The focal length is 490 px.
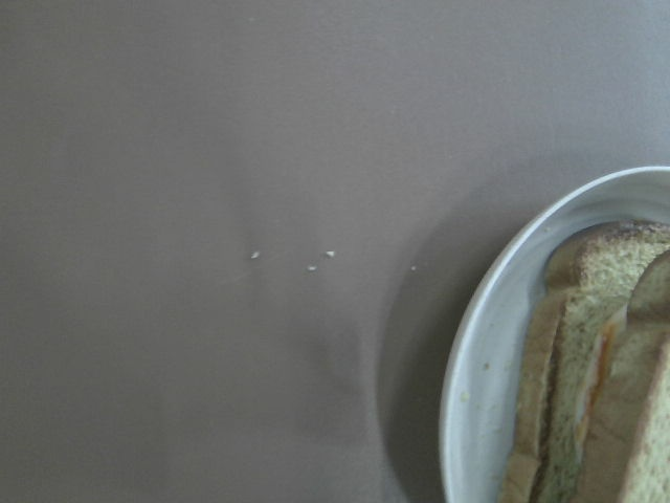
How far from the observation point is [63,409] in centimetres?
15.2

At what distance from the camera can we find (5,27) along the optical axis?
0.476 feet

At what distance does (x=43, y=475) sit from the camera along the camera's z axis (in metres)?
0.151

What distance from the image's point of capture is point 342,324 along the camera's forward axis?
0.181 metres

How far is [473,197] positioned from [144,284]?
0.428ft

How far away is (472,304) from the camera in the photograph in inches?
6.77

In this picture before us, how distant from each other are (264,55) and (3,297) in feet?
0.376

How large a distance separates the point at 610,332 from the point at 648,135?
0.113m

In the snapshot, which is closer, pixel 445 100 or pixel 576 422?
pixel 576 422

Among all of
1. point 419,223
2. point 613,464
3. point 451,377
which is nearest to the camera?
point 613,464

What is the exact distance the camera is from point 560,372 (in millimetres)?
177

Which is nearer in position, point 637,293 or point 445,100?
point 637,293

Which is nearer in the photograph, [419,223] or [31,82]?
[31,82]

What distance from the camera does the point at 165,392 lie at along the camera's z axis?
16.2 cm

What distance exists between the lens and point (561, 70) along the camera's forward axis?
0.704 feet

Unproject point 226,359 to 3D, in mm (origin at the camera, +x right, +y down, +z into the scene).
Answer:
(-37, 36, 168)

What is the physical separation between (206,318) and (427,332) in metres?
0.085

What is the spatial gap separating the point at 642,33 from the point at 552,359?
16.4 cm

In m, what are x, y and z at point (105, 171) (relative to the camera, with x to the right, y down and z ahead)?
(-0.073, -0.026, 0.155)

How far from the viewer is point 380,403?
0.612 feet

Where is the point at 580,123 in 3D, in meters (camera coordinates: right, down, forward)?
(0.110, -0.059, 0.218)

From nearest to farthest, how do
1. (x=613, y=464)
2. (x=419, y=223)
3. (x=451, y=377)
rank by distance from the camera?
(x=613, y=464)
(x=451, y=377)
(x=419, y=223)

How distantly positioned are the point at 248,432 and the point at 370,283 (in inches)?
2.70
